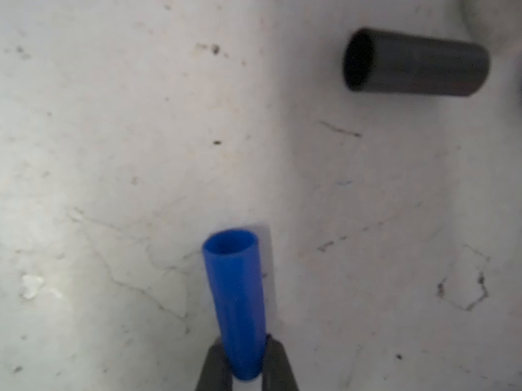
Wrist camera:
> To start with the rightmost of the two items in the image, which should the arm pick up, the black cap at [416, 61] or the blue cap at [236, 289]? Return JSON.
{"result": "the black cap"}
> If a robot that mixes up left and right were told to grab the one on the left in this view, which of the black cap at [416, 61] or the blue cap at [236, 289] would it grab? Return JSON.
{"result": "the black cap"}
